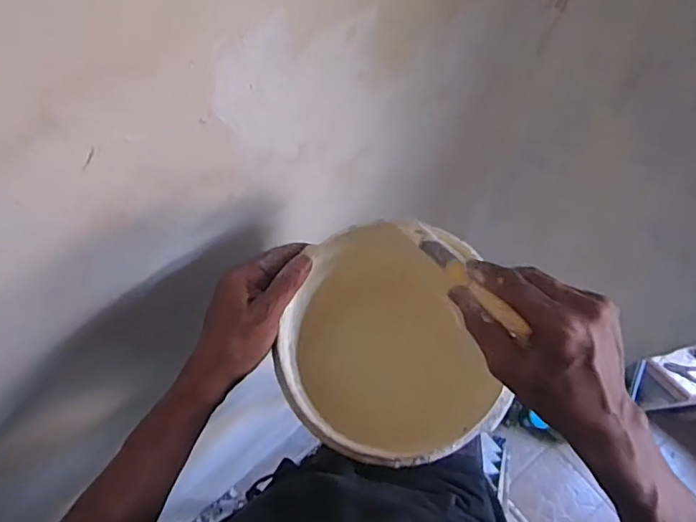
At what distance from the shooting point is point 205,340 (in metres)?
0.464

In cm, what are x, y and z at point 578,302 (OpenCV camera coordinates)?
(13.8, 2.5, 31.9)

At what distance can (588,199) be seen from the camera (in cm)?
93.0

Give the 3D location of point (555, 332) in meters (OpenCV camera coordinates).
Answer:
(0.122, 0.042, 0.313)

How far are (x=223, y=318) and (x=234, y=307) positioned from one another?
13 millimetres

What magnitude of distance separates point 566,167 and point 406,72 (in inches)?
21.20

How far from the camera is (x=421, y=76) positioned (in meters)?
0.544

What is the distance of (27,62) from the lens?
0.253 metres

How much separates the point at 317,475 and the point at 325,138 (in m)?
0.322

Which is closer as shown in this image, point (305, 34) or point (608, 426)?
point (608, 426)

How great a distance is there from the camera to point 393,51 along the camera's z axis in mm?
473

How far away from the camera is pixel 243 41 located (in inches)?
13.28

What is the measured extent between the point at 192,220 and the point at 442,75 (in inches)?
11.99

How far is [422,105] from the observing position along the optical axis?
1.958 feet

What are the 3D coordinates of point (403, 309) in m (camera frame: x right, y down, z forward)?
(0.063, 0.055, 0.614)

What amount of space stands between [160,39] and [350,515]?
0.335 metres

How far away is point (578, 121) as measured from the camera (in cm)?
81.4

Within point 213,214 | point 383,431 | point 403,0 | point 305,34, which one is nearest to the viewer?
point 305,34

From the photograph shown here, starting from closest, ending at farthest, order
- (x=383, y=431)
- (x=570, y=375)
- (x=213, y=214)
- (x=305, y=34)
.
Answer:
(x=570, y=375) → (x=305, y=34) → (x=213, y=214) → (x=383, y=431)

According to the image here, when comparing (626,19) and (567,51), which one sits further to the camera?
(567,51)

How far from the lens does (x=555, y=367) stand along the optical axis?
320 millimetres

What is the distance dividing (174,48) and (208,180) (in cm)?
13.6

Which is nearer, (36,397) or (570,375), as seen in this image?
(570,375)
